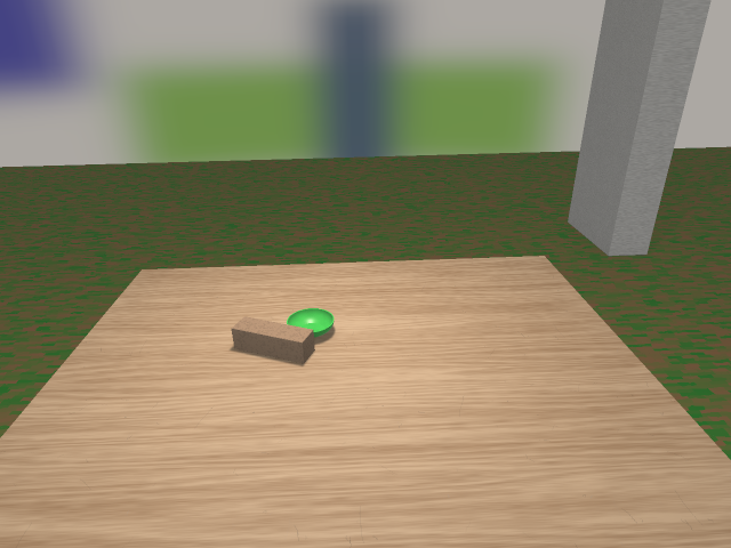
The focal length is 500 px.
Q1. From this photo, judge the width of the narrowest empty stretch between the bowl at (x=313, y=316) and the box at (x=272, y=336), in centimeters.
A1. 1.0

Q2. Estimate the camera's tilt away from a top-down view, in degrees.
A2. 64

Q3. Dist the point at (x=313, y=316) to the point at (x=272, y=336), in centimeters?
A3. 13.7

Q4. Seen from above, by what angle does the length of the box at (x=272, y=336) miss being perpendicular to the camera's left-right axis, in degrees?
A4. 69

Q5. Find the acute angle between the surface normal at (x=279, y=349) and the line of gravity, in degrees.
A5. 90

